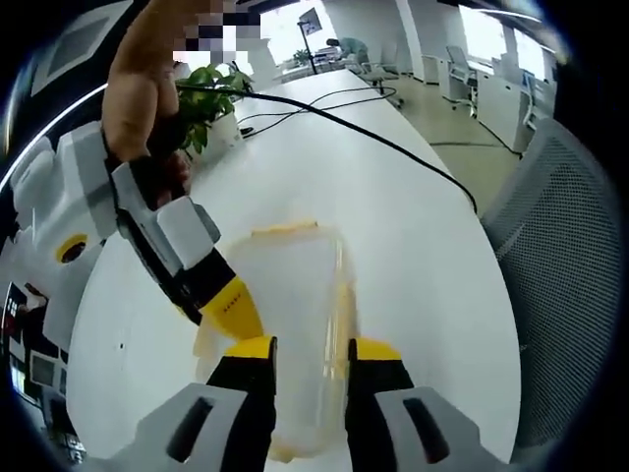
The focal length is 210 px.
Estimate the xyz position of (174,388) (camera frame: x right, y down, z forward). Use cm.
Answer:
(-17.8, 19.0, 17.5)

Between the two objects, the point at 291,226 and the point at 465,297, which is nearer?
the point at 465,297

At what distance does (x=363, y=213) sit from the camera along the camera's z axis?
0.264 meters

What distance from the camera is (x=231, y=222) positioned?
1.086ft

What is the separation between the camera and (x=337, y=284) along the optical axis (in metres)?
0.215

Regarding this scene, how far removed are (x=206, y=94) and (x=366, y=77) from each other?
2.116m

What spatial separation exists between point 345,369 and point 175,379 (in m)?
0.219

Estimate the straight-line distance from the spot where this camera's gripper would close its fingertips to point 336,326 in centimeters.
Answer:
7.6

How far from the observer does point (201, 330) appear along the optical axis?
0.725ft

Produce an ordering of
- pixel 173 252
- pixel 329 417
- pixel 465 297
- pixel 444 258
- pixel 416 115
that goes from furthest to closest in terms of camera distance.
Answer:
pixel 416 115, pixel 444 258, pixel 465 297, pixel 329 417, pixel 173 252

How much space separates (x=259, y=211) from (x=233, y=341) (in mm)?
201

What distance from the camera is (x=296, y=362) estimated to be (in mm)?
176

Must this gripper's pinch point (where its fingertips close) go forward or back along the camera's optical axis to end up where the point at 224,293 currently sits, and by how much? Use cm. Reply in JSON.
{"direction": "back", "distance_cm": 3.4}

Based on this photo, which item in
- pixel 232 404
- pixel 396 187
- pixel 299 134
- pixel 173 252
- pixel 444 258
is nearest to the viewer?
pixel 232 404

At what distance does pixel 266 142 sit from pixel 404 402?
58.1 centimetres

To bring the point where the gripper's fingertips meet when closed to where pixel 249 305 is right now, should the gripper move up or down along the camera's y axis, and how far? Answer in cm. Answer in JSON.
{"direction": "up", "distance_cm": 1.9}

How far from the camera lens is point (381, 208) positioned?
0.853 feet

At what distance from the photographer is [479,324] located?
0.142 metres

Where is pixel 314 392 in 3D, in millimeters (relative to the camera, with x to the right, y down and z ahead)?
(3, 136, 153)

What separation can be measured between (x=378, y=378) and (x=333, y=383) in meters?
0.112

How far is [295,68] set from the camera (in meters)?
2.392

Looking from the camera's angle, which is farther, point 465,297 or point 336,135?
point 336,135

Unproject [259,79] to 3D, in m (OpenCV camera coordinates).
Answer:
(-1.132, -3.591, 3.435)

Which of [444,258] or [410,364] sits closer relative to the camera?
[410,364]

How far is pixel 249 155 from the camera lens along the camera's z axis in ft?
1.584

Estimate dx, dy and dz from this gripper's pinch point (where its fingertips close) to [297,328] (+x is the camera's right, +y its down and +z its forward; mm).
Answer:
(-12, 36, 73)

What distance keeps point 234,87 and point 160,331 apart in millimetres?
610
